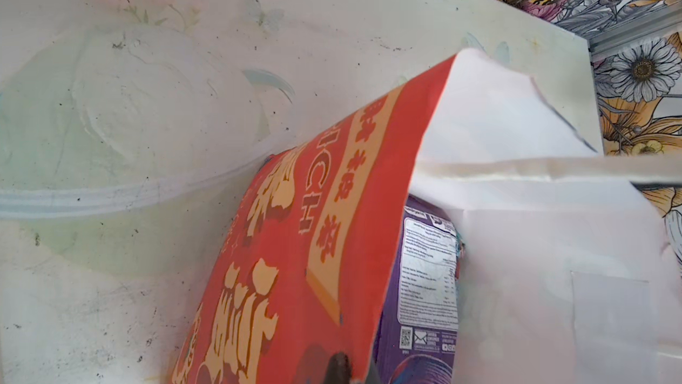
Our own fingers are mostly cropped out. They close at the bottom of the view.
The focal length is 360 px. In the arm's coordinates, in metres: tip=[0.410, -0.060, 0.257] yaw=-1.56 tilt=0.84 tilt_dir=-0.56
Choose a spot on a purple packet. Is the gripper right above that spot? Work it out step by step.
Purple packet: pixel (413, 350)
Spot straight below the gripper: (195, 294)
Error right in the picture ≈ 0.104 m
Error up in the picture ≈ -0.024 m
Picture right, in the arm's axes = (cos(yaw), sin(yaw)) = (cos(-1.56), sin(-1.56)) = (0.011, -1.000)
Picture up, in the arm's axes = (-sin(yaw), cos(yaw)) = (1.000, 0.011)
Move = error right · picture right + error up · picture up = 0.104 · (0.011, -1.000) + (-0.024) · (1.000, 0.011) = (-0.023, -0.104) m
New position = tip + move = (0.410, -0.060) + (-0.023, -0.104) = (0.387, -0.164) m
Length of the move = √((-0.023)² + (-0.104)²) = 0.107 m
Lined up (within 0.02 m)? 0.107 ≥ 0.02, so no
